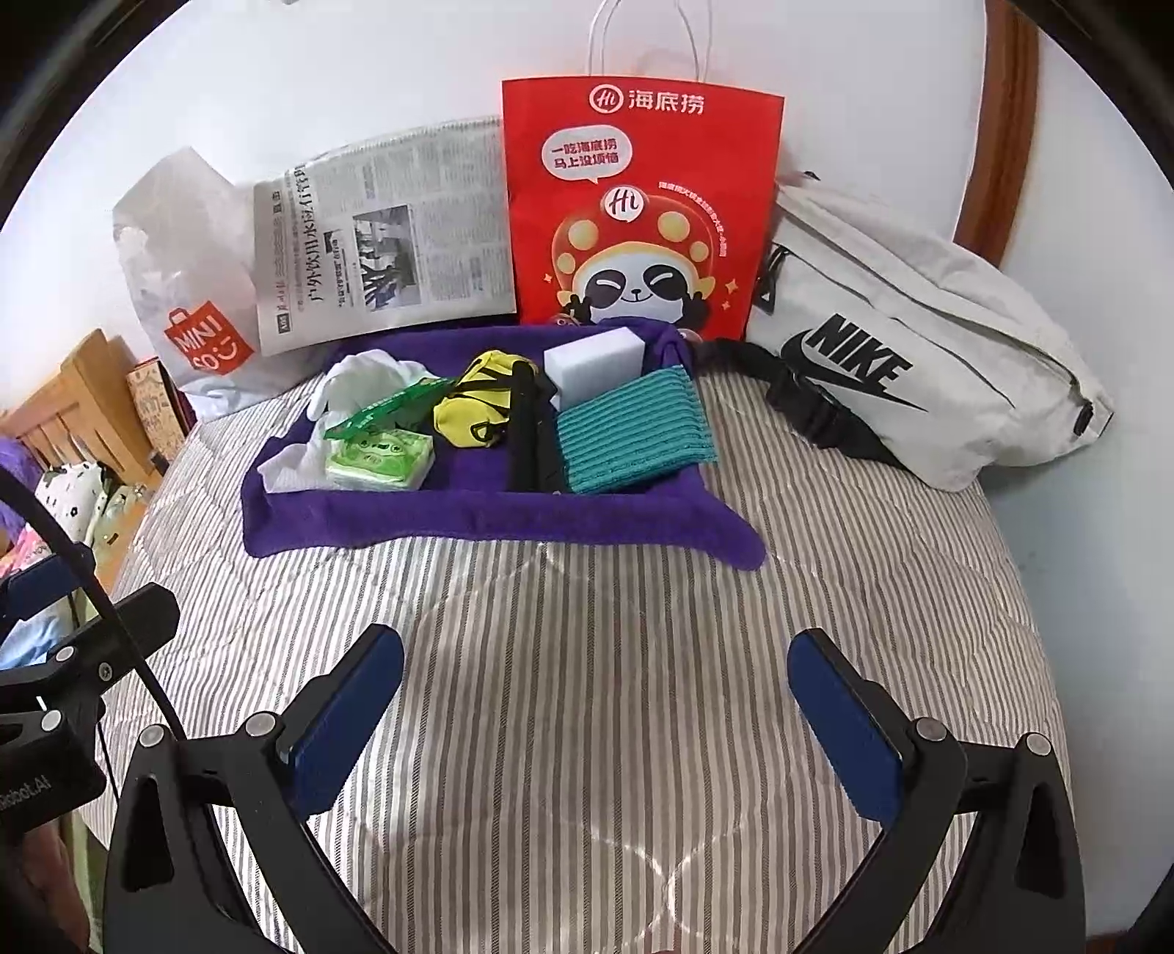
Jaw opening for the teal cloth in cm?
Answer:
10.3 centimeters.
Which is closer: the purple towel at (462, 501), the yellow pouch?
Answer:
The purple towel.
